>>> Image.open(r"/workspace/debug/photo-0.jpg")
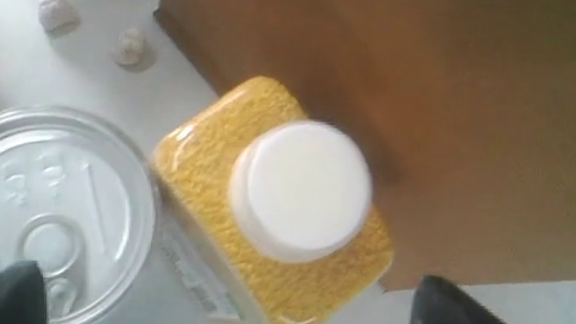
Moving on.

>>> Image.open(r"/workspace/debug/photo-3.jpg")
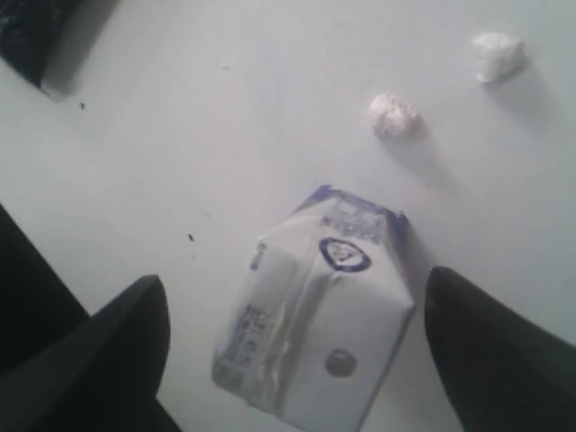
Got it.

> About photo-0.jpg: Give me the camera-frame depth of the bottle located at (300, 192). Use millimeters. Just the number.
172
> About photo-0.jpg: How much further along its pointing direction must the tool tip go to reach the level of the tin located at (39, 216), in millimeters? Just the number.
75
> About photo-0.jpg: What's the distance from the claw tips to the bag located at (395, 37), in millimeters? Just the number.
116
